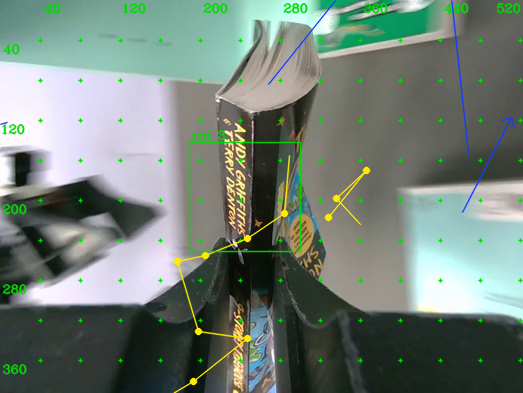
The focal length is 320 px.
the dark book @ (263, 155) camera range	97 millimeters
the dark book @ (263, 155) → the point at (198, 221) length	666 millimeters
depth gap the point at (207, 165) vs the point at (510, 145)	440 millimeters
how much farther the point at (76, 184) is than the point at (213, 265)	305 millimeters
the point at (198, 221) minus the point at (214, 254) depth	627 millimeters
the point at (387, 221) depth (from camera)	325 millimeters
